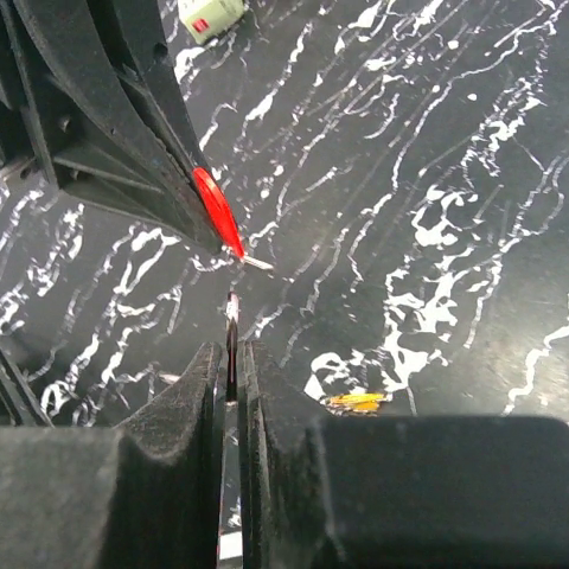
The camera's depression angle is 60 degrees.
